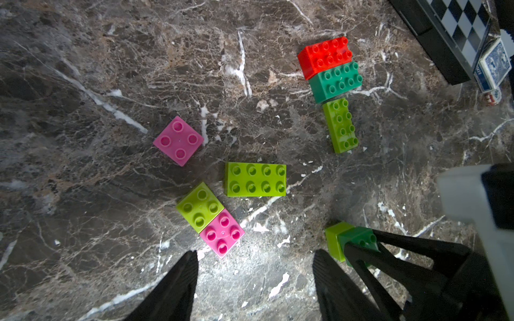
- In this frame rotated by 180 degrees, is the lime green lego brick seen at x=341, y=128 to the left or right of the green toy block seen at x=250, y=178?
- left
- Relative to the lime green lego brick seen at x=341, y=128, is steering to the right a move away from or toward it?
- toward
- After flipping this image so top swaps with bottom, is the pink brick seen at x=179, y=141 on the right or left?
- left
- Using screen coordinates where y increases downward, is the dy needed to move a cursor from the green toy block seen at x=250, y=178 to the lime green lego brick seen at x=341, y=128 negative or positive?
- negative
- A hand reaching in from which edge of the photo is more likely to knock the pink brick seen at x=179, y=141, right or left?
- left
